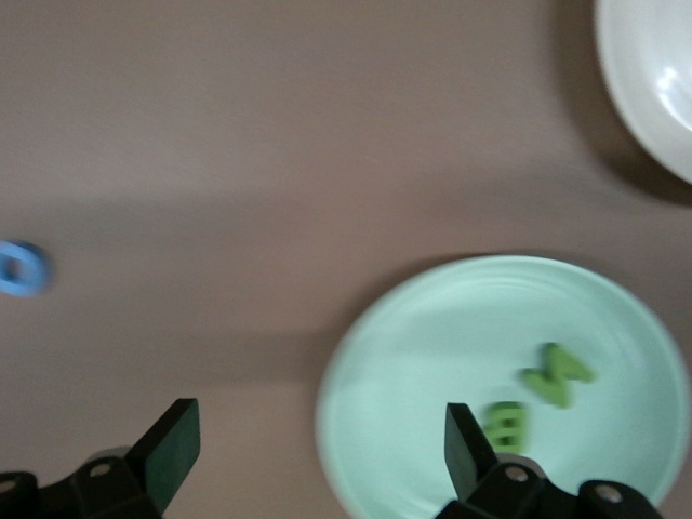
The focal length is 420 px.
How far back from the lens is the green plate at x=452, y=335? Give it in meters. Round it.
0.23 metres
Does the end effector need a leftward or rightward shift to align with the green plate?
right
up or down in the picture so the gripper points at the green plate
up
